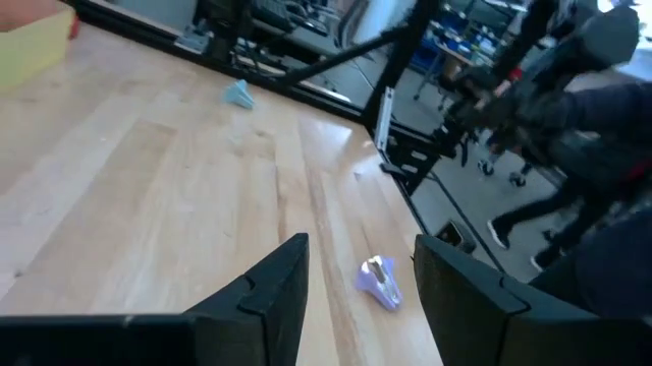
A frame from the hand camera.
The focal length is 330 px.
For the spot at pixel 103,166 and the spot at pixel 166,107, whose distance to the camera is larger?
The spot at pixel 166,107

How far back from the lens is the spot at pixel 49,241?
~10 inches

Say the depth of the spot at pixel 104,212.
~11 inches

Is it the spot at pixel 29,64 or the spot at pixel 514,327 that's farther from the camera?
The spot at pixel 29,64

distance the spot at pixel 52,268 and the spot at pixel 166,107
~12 inches

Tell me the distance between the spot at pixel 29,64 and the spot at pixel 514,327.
~21 inches

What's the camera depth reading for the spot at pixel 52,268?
~9 inches

